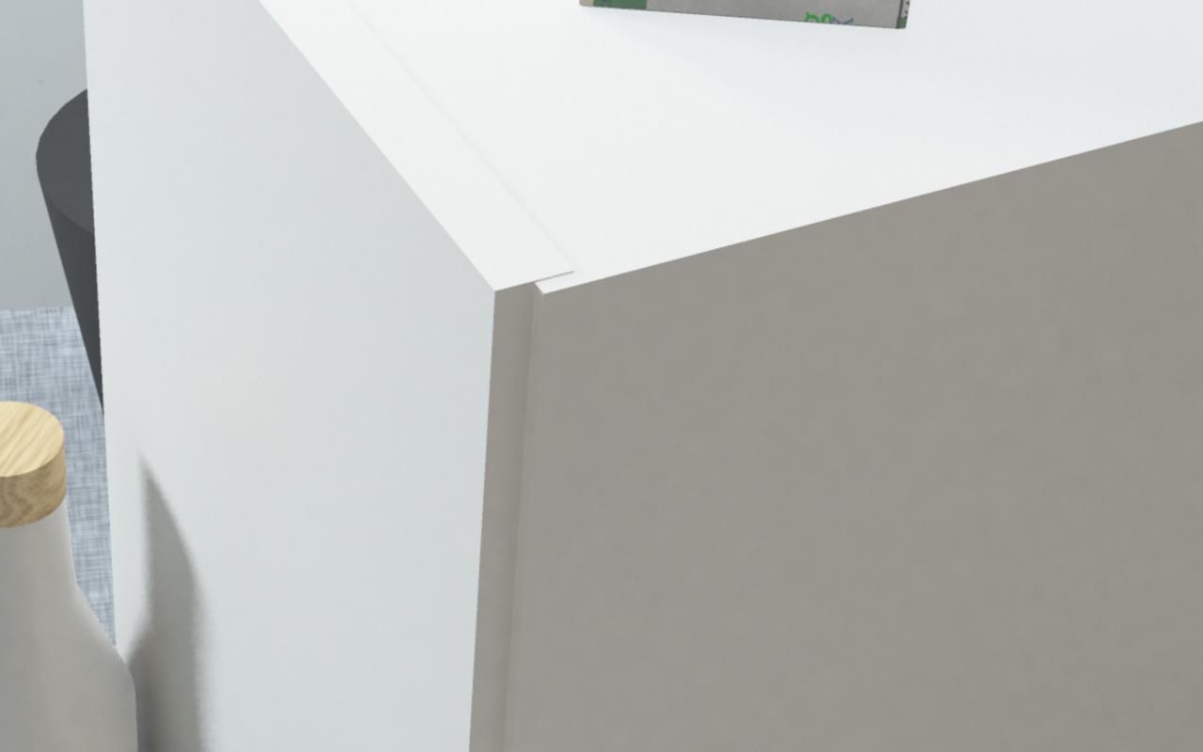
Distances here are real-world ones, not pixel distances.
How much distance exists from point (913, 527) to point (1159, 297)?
6.9 cm

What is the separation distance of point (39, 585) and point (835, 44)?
280mm

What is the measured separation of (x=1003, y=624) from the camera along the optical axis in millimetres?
623

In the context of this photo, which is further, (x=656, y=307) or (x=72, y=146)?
(x=72, y=146)

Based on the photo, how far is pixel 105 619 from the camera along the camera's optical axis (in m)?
1.000

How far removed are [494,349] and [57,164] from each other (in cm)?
54.1

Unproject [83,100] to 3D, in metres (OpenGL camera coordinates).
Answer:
(-0.191, 0.102, -1.044)

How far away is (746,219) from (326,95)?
0.088m

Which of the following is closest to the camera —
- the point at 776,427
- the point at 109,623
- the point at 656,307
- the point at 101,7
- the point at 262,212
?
the point at 656,307

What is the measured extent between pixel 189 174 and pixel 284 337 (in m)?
0.054

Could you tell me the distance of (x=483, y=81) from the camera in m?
0.548

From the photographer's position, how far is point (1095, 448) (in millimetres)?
601

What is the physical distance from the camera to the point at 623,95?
548 mm

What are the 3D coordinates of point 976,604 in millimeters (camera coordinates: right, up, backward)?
(82, -50, -614)

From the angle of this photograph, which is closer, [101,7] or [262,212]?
[262,212]

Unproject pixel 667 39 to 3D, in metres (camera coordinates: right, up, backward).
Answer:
(0.013, 0.067, -0.565)

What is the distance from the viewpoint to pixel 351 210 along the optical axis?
21.58 inches

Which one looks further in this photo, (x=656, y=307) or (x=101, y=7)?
(x=101, y=7)

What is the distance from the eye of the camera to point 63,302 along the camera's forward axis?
152.3cm

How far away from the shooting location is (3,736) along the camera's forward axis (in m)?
0.747

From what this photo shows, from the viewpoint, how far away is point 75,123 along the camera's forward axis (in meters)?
1.031

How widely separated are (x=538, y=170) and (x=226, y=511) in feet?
0.598

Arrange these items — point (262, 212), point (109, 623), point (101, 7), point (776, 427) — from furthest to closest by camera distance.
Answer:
point (109, 623), point (101, 7), point (262, 212), point (776, 427)
